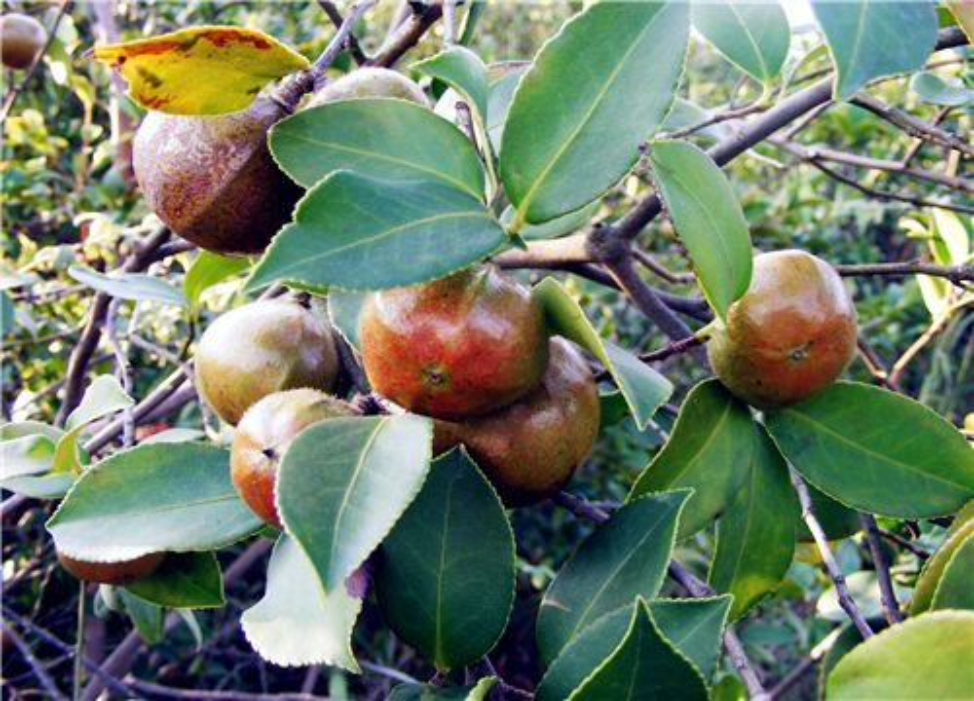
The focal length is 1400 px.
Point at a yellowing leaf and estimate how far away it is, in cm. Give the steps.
Location: (201, 69)
Endpoints: (96, 59), (308, 65)
Size in pixels = sqrt((308 - 96)**2 + (65 - 59)**2) = 212 px
Real size ~ 4.5 cm
Distance from the camera = focal length * real size / size in pixels = 1400 * 4.5 / 212 = 29.7 cm
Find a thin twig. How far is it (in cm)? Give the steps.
Location: (828, 555)
Endpoints: (789, 468), (865, 637)
Size in pixels = sqrt((865 - 789)**2 + (637 - 468)**2) = 185 px
Real size ~ 4.2 cm
Distance from the camera = focal length * real size / size in pixels = 1400 * 4.2 / 185 = 31.8 cm
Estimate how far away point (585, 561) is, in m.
0.304
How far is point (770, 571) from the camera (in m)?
0.332
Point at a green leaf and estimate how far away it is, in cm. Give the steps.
Location: (378, 234)
Endpoints: (265, 252), (495, 221)
Size in pixels = sqrt((495 - 265)**2 + (252 - 221)**2) = 232 px
Real size ~ 4.4 cm
Distance from the camera = focal length * real size / size in pixels = 1400 * 4.4 / 232 = 26.6 cm
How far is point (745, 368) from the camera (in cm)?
31.8
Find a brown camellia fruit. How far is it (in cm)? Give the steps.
Location: (454, 343)
Endpoints: (363, 349), (546, 337)
Size in pixels = sqrt((546 - 363)**2 + (349 - 337)**2) = 183 px
Real size ~ 3.6 cm
Distance from the camera = focal length * real size / size in pixels = 1400 * 3.6 / 183 = 27.5 cm
